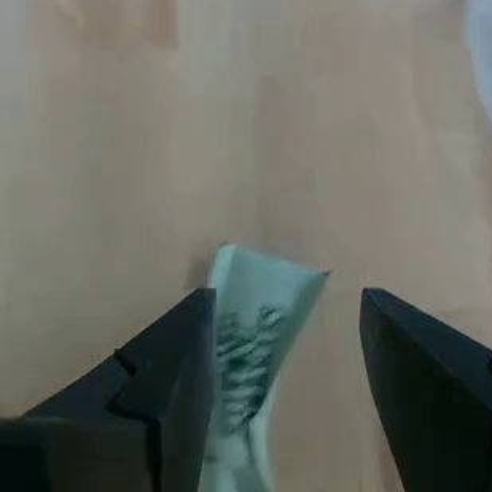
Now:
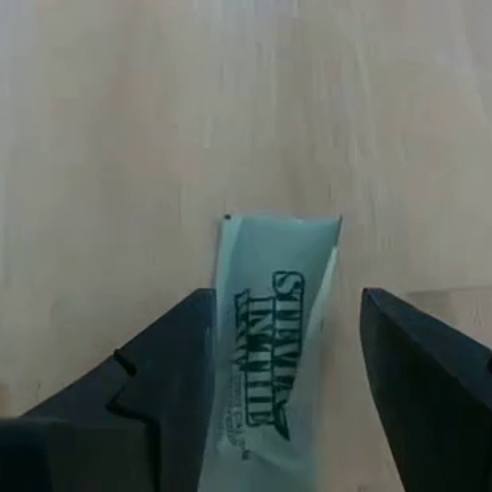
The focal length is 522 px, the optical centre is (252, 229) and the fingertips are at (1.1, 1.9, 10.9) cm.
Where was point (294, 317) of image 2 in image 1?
[269, 347]
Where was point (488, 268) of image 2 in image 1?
[428, 295]
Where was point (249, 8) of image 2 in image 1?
[228, 63]
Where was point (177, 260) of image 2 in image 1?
[164, 287]
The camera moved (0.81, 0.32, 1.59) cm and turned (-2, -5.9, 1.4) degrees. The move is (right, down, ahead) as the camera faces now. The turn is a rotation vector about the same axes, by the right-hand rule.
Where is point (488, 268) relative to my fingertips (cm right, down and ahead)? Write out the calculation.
Same point in image 1: (428, 295)
Lens distortion: small
Without the rotation = (428, 295) rotated by (2, 5.9, -1.4) degrees = (491, 274)
Parallax in y = 274 − 268 = 6 px, too small to triangulate
Depth by eye ≈ 12.2 cm
Right of the camera = (x − centre x) × depth / focal length = (488 − 252) × 12.2 / 522 = 5.5 cm
Down from the camera = (y − centre y) × depth / focal length = (268 − 229) × 12.2 / 522 = 0.9 cm
Offset = (right, down, depth) − fingertips = (5.5, 0.9, 12.2) − (1.1, 1.9, 10.9) = (4.4, -1.0, 1.3) cm
Would the fingertips close on that exact spot? no
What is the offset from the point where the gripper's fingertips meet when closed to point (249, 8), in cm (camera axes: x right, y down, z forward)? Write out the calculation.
Same point in image 1: (228, 63)
Lens distortion: small
Without the rotation = (228, 63) rotated by (2, 5.9, -1.4) degrees = (278, 43)
Parallax in y = 43 − 8 = 35 px
Pixels from centre = 43 − 229 = -186 px
Depth = (focal length × move down − pixels from centre × move ahead) / parallax = (522 × 0.32 − (-186) × 1.59) / 35 = (167.04 − (-295.74)) / 35 = 462.78 / 35 = 13.2 cm
Right of the camera = (x − centre x) × depth / focal length = (249 − 252) × 13.2 / 522 = -0.1 cm
Down from the camera = (y − centre y) × depth / focal length = (8 − 229) × 13.2 / 522 = -5.6 cm
Offset = (right, down, depth) − fingertips = (-0.1, -5.6, 13.2) − (1.1, 1.9, 10.9) = (-1.2, -7.5, 2.3) cm
Would the fingertips close on that exact spot? no
